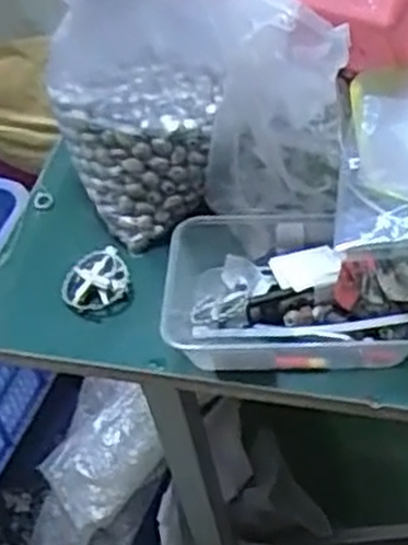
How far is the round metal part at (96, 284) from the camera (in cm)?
76.9
